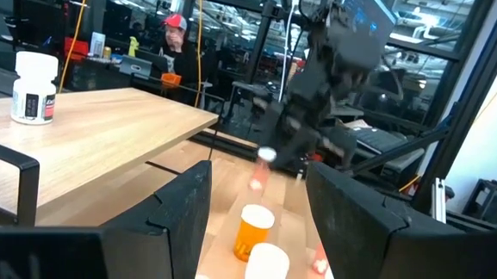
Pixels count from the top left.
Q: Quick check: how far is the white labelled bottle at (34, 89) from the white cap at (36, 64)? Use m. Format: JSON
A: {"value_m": 0.025}
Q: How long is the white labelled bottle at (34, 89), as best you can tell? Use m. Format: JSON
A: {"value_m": 0.071}
